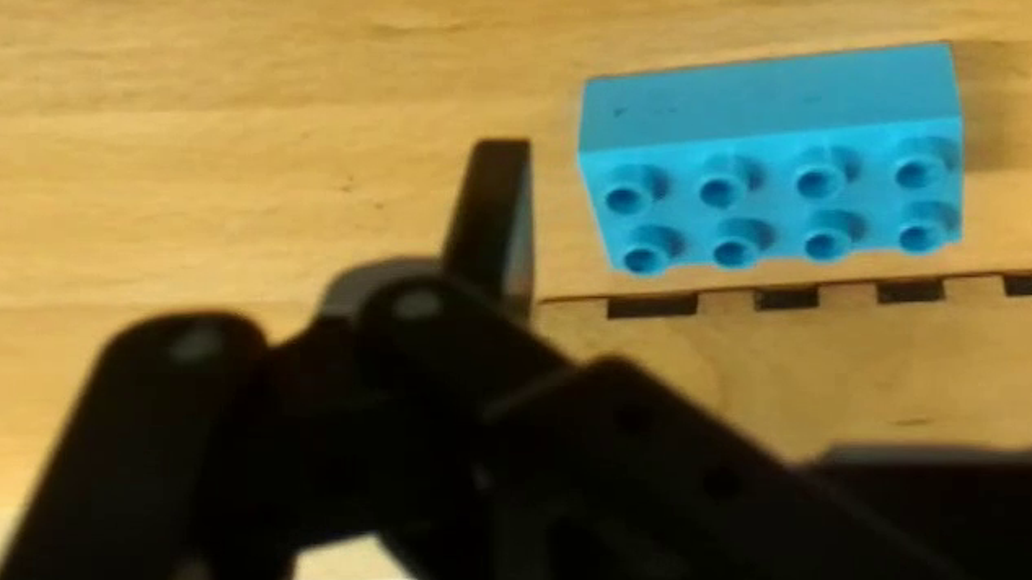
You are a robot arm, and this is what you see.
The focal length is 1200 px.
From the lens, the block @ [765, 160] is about 8 in away.
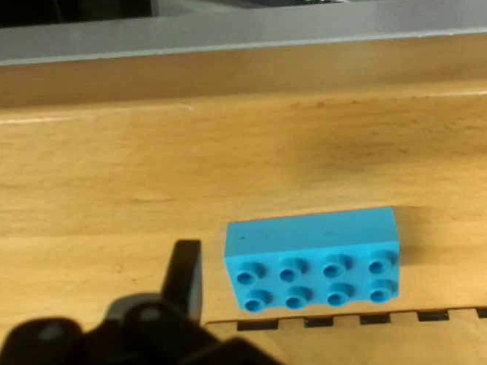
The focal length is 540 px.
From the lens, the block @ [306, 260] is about 8 in away.
